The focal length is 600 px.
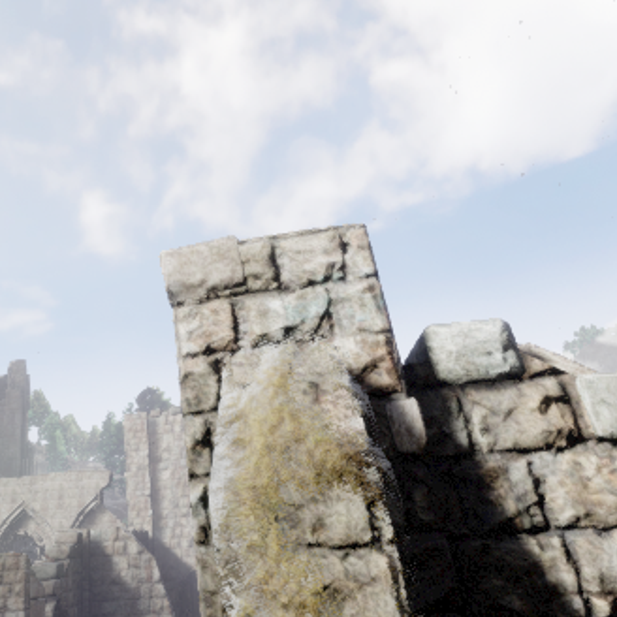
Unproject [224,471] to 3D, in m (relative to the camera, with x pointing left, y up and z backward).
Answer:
(0.39, -0.72, -2.69)

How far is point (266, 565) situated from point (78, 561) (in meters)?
21.2

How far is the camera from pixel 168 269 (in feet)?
12.7

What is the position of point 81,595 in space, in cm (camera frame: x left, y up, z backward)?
(794, -1000, -2038)

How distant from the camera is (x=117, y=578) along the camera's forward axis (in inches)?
822

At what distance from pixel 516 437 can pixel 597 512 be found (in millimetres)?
510

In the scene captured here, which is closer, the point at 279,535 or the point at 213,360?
the point at 279,535

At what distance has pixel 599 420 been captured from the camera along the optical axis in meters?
3.72

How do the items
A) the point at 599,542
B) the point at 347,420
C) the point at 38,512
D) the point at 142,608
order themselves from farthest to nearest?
1. the point at 38,512
2. the point at 142,608
3. the point at 599,542
4. the point at 347,420

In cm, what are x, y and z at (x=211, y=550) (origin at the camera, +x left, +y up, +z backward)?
(54, -131, -328)

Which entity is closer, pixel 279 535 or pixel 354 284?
pixel 279 535

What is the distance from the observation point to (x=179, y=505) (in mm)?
31192

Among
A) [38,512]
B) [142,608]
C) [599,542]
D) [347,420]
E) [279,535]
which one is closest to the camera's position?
[279,535]

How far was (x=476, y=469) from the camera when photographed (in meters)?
3.67

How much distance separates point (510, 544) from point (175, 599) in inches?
1195

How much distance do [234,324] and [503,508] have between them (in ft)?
5.86

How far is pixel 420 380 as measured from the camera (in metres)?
3.86

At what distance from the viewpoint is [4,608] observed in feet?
50.6

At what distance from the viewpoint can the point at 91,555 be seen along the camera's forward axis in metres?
21.1

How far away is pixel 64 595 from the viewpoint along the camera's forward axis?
1886 cm

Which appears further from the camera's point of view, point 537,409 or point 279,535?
point 537,409

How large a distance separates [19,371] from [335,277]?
59900 mm

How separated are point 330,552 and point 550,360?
6.98 ft
